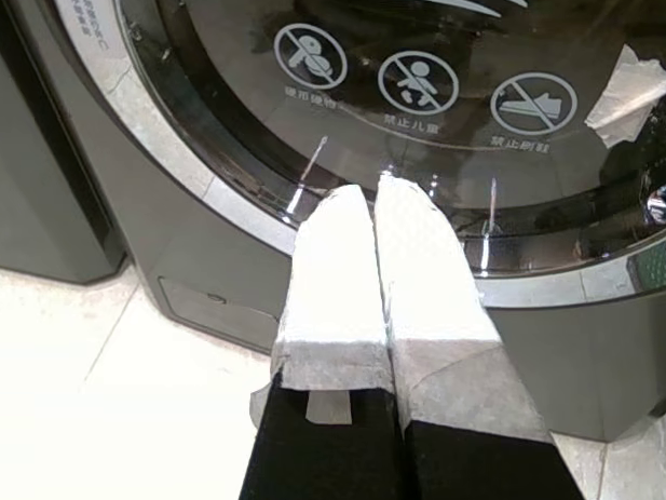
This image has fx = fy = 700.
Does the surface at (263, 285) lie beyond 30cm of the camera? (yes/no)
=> yes
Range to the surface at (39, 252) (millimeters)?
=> It's 943mm away.
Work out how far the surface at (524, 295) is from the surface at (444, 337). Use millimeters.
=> Looks like 534mm.
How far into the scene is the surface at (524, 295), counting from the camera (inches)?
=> 23.9in from the camera.
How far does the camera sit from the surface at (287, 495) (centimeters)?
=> About 7.4cm from the camera.
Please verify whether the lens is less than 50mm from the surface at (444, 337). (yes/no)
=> no
